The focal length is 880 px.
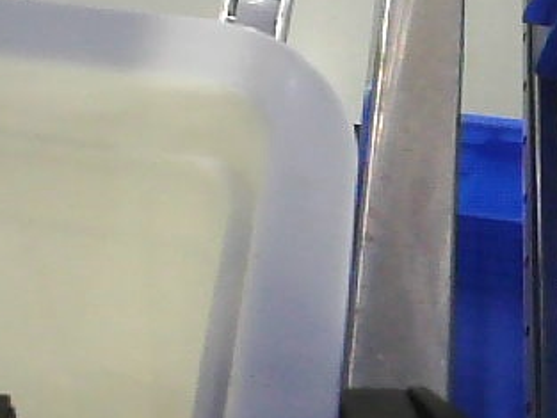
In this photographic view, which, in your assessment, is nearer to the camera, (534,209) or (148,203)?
(148,203)

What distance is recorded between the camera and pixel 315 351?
0.397 ft

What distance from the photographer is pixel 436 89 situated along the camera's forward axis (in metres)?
0.436

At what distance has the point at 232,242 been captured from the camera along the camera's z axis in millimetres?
143

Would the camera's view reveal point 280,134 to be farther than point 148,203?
No

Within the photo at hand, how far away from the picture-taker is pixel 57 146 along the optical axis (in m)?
0.182

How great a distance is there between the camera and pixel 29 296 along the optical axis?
0.715ft

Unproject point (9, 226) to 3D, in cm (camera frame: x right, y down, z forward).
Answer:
(-6.2, 0.4, 20.0)

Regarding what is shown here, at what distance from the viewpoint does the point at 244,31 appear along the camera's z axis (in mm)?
172

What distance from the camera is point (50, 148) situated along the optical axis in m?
0.182

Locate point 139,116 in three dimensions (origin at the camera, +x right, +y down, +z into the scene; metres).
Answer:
(-0.027, -0.018, 0.173)

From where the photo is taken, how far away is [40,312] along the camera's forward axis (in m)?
0.223

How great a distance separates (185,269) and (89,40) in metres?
0.053

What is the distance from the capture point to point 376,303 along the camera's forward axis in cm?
36.5

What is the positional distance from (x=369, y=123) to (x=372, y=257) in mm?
77

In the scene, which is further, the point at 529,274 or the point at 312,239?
the point at 529,274

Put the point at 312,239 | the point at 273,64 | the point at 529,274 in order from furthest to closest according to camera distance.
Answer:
the point at 529,274
the point at 273,64
the point at 312,239

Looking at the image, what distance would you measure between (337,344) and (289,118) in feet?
0.148

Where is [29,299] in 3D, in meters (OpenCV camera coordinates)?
(-0.063, 0.023, 0.219)

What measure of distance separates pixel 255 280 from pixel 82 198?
7.3cm

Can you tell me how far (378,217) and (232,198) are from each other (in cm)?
23.3

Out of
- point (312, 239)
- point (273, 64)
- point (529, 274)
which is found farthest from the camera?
point (529, 274)
